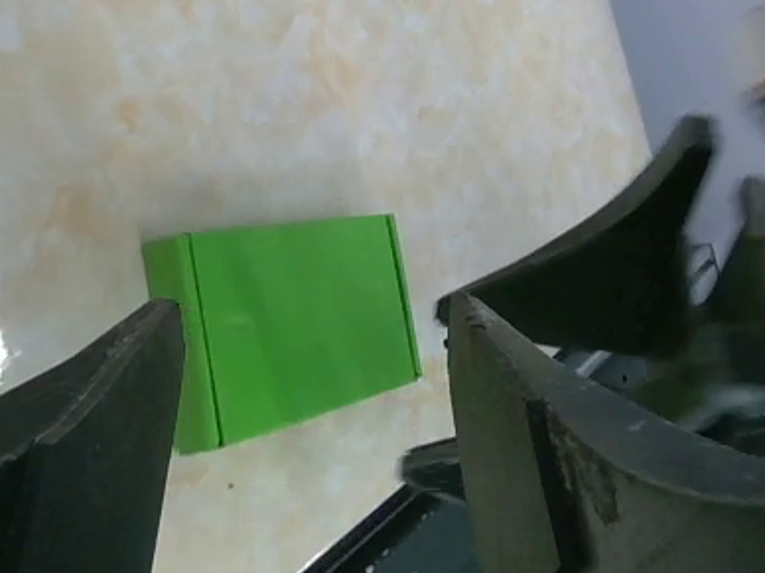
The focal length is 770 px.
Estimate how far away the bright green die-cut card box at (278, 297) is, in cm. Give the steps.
Real span: about 7.8 cm
Opposite edges: (267, 228), (300, 420)
Apparent span = sqrt((300 - 267)^2 + (420 - 228)^2) = 195 px
Depth = focal length * real span / apparent span = 770 * 7.8 / 195 = 30.8 cm
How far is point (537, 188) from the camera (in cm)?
52.8
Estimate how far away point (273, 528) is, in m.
0.325
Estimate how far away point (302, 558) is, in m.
0.333
